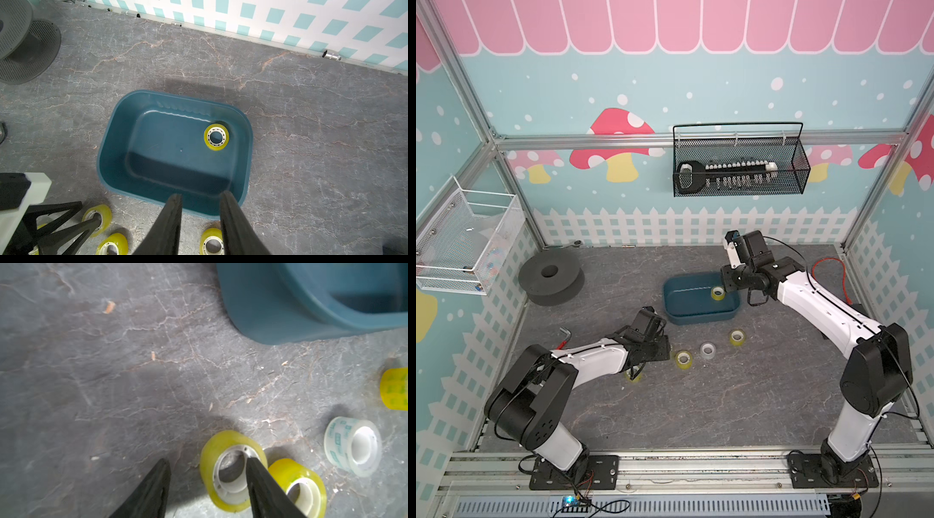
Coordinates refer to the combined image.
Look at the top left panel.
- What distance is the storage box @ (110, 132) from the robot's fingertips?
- About 23.1 cm from the storage box @ (110, 132).
